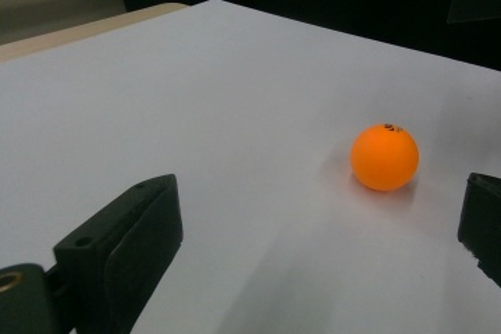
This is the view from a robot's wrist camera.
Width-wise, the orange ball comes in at four centimetres.
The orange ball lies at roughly seventeen centimetres from the camera.
